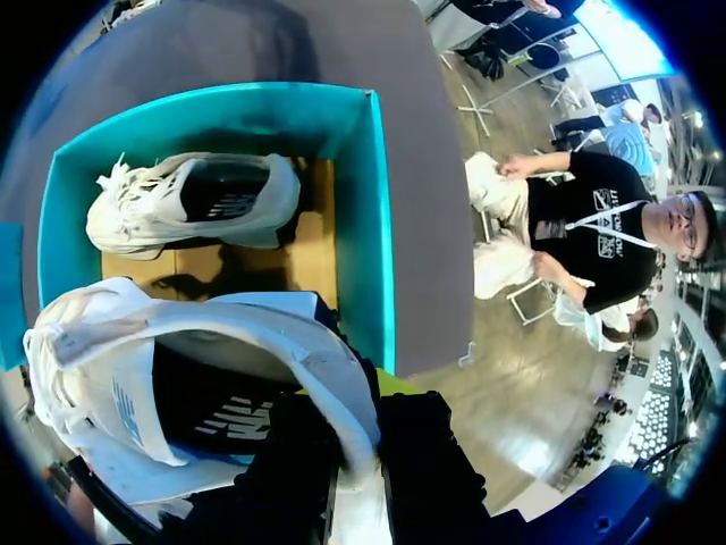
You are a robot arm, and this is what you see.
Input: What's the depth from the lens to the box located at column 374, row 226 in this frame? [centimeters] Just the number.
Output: 18.2
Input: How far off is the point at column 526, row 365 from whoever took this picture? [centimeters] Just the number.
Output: 171.4
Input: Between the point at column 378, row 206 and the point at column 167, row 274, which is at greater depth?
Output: point at column 167, row 274
